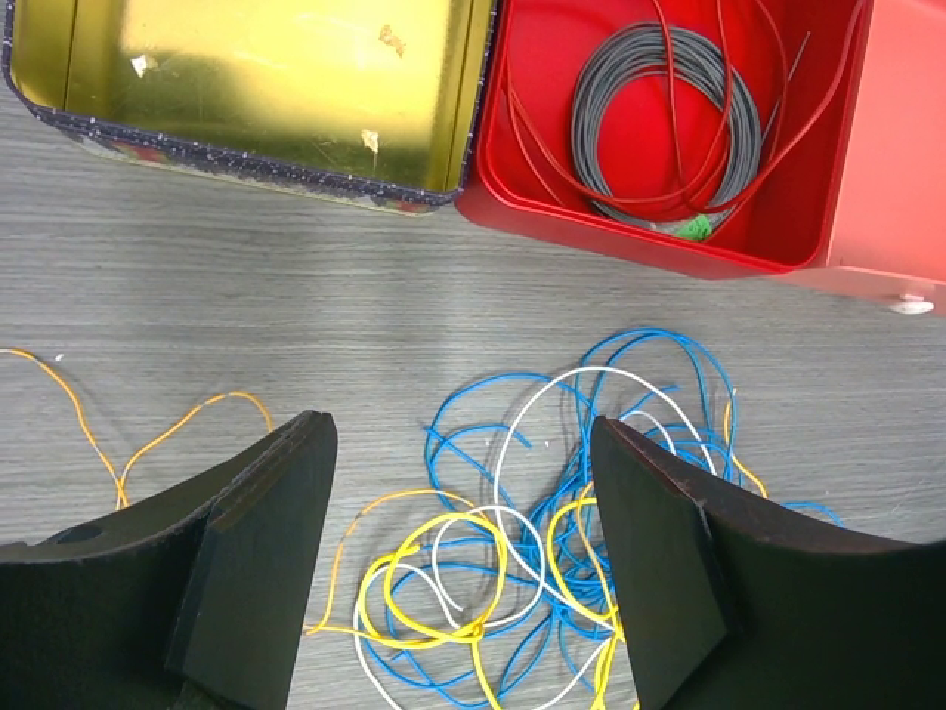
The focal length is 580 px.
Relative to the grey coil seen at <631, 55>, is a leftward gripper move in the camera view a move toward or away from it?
away from

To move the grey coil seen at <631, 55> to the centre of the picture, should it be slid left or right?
left

